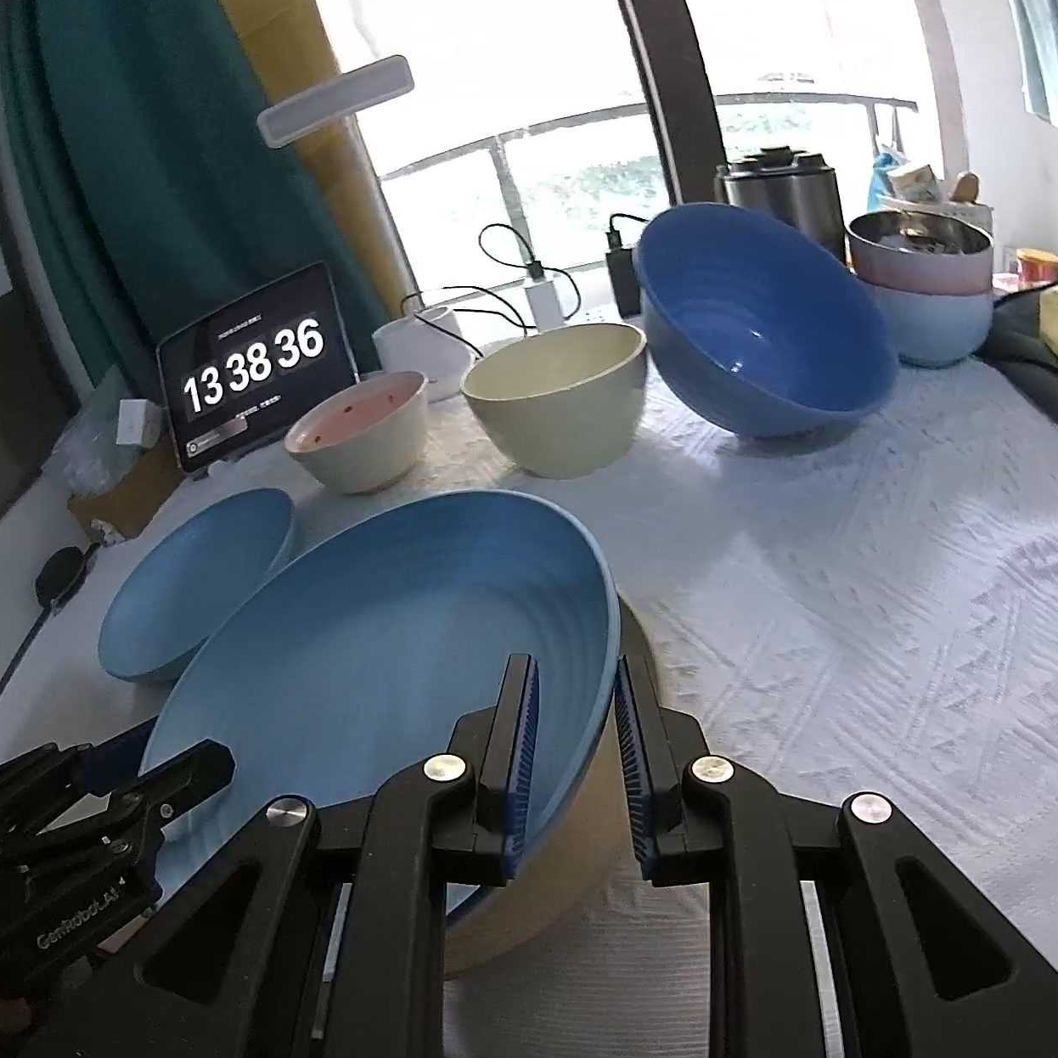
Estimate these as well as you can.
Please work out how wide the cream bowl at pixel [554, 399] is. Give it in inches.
4 in.
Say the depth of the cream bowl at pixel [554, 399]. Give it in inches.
11 in.
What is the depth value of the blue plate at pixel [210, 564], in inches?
14 in.
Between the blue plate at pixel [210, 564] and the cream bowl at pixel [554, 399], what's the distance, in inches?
12 in.
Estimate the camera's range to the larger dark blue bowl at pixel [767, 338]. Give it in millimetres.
321 mm.
